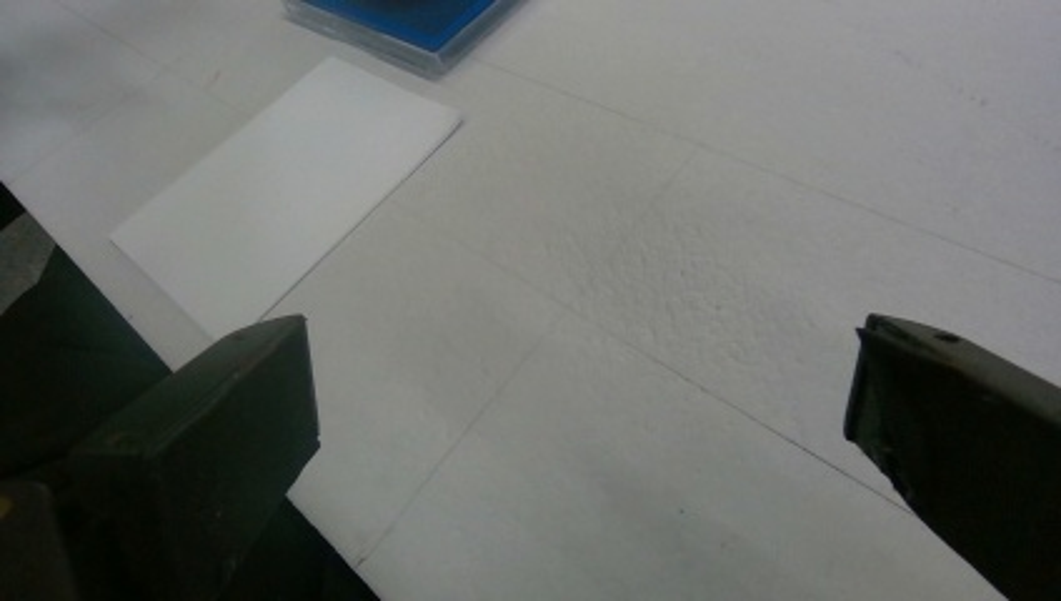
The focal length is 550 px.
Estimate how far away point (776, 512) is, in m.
0.15
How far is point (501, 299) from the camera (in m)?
0.20
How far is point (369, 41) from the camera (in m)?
0.29
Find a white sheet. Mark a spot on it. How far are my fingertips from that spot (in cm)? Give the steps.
Where the fingertips would meet: at (572, 331), depth: about 11.2 cm
White sheet: at (248, 219), depth: about 24.7 cm
Forward = object depth - fingertip depth = 24.7 - 11.2 = 13.5 cm
Right of the fingertips: about -13.7 cm
Down from the fingertips: about -4.3 cm
Distance = sqrt(forward^2 + right^2 + down^2) = sqrt(13.5^2 + (-13.7)^2 + (-4.3)^2) = 19.7 cm
